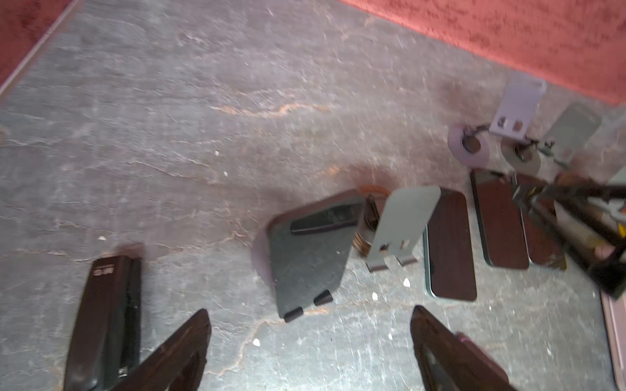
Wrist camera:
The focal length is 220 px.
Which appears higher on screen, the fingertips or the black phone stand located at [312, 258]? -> the black phone stand located at [312, 258]
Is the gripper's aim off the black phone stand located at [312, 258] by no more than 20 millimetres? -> no
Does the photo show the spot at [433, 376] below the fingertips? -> yes
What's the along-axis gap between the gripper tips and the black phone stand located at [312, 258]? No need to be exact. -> ~7 centimetres
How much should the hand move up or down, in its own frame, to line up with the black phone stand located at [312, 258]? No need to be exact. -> down 3 centimetres
